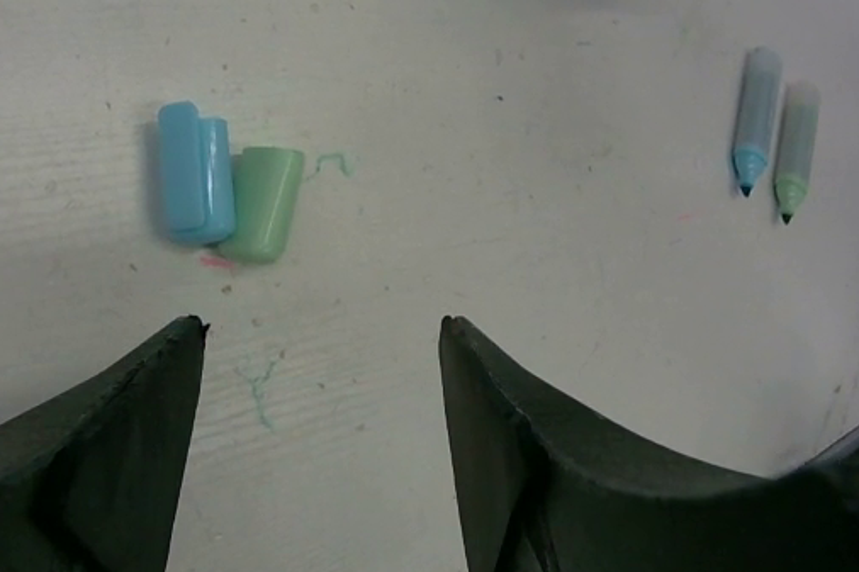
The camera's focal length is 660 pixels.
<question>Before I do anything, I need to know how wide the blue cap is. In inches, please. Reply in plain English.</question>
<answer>I'd say 0.8 inches.</answer>
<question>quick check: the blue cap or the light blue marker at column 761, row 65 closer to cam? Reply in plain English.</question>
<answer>Pretty sure it's the blue cap.</answer>
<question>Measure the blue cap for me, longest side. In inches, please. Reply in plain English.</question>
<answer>That's around 1.8 inches.</answer>
